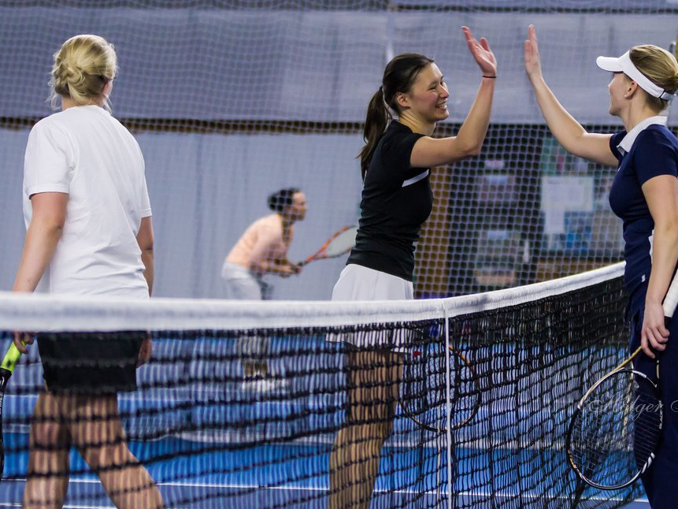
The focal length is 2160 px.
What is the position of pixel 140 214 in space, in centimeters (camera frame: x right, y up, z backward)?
(-54, 11, -588)

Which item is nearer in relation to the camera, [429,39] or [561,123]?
[561,123]

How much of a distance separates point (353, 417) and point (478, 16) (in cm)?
1410

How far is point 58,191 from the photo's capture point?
17.6ft

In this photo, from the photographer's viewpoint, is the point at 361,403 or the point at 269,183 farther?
the point at 269,183

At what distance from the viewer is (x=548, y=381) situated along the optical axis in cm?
744

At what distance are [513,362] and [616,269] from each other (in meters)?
2.54

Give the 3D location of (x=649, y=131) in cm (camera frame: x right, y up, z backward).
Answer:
(85, 34, -592)

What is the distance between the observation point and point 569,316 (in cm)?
766

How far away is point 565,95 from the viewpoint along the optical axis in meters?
19.5

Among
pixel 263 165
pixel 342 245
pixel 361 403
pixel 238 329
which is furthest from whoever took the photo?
pixel 263 165

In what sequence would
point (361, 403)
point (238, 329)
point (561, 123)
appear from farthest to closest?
1. point (561, 123)
2. point (361, 403)
3. point (238, 329)

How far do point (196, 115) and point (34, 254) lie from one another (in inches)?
648

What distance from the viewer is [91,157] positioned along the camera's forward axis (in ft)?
18.0

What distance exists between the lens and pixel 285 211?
14765mm

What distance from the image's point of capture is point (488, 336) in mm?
6219

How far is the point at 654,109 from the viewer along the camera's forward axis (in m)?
6.13

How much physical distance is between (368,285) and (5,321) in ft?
11.0

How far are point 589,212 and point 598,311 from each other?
13.5m

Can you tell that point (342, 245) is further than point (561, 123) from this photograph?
Yes

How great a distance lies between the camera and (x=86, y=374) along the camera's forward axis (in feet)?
14.5

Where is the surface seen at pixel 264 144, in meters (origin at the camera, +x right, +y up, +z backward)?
(-0.76, 1.11, -21.87)

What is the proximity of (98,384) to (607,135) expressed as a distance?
2963 mm
